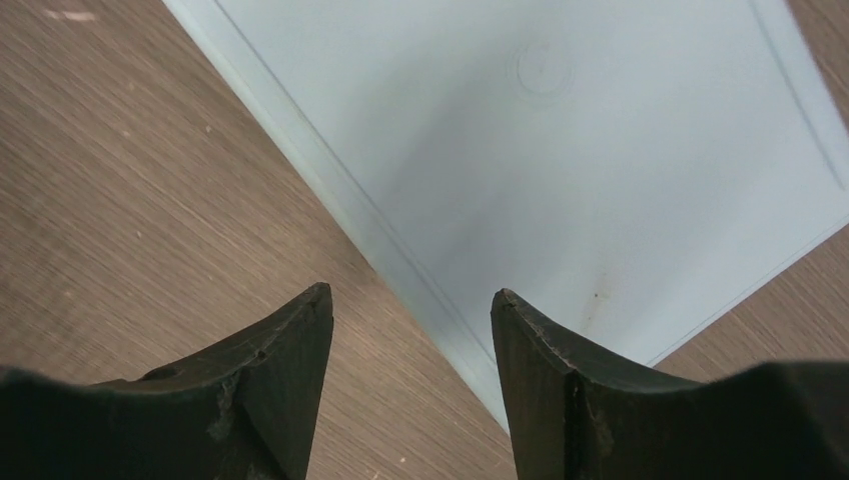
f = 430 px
depth of the white container at (579, 152) = 16.9cm.
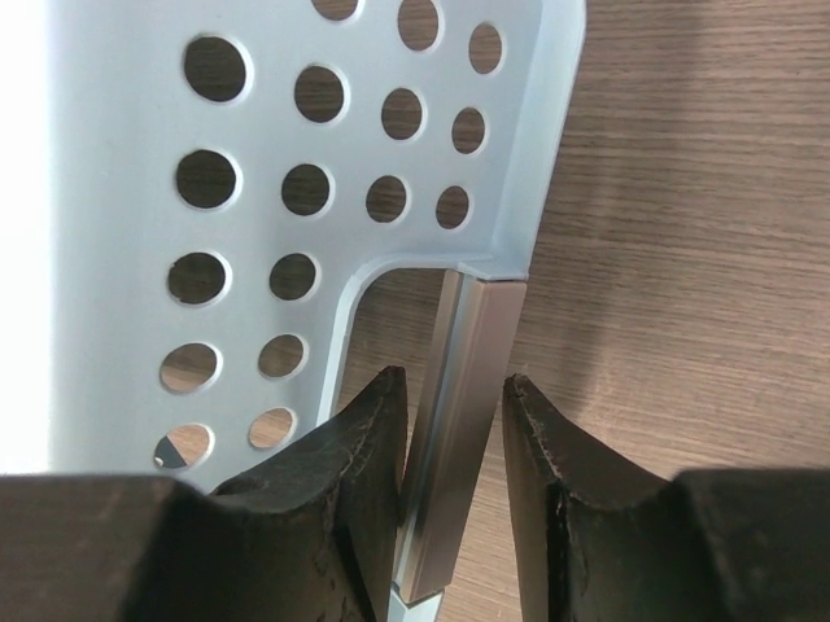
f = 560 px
depth of the white basket at (69, 122) = 9.7cm.
